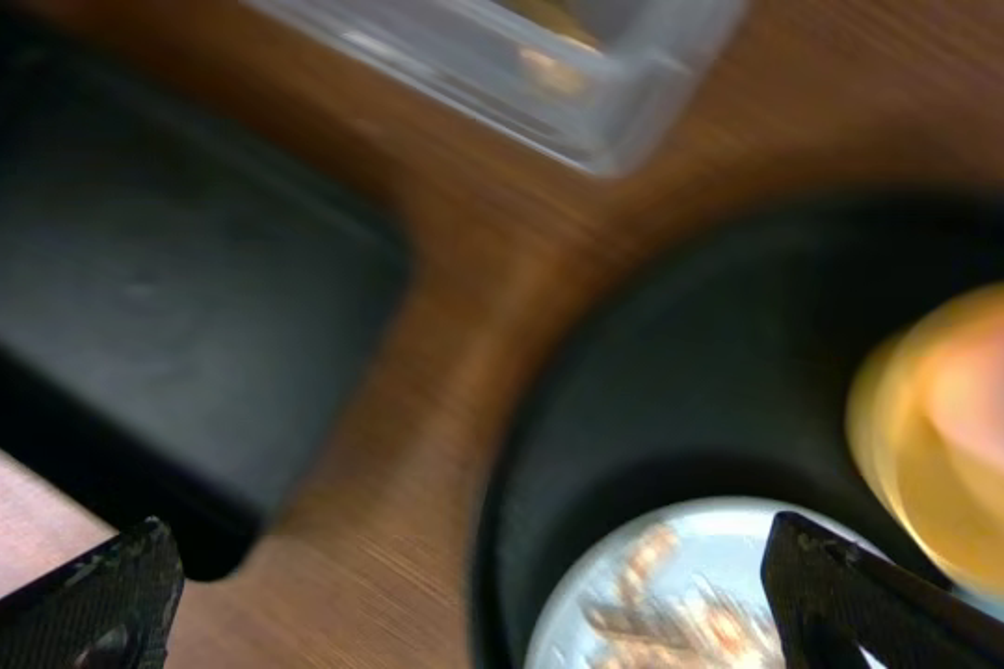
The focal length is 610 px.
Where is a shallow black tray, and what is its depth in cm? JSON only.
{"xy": [144, 281], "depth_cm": 31.5}
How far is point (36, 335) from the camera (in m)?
0.320
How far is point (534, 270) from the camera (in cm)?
29.9
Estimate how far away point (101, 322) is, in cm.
31.7
